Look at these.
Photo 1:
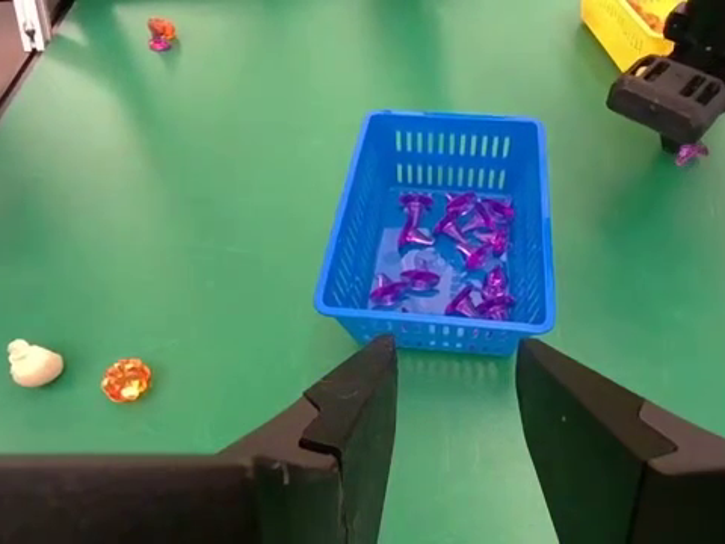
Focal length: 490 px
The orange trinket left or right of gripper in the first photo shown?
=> left
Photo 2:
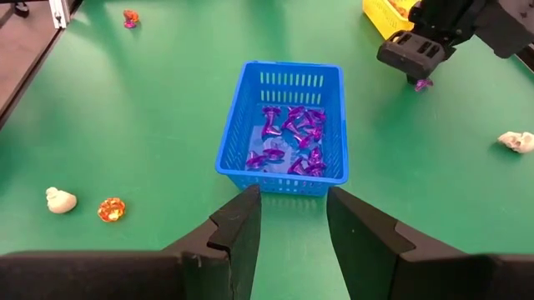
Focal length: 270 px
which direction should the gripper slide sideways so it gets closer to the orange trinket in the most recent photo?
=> left
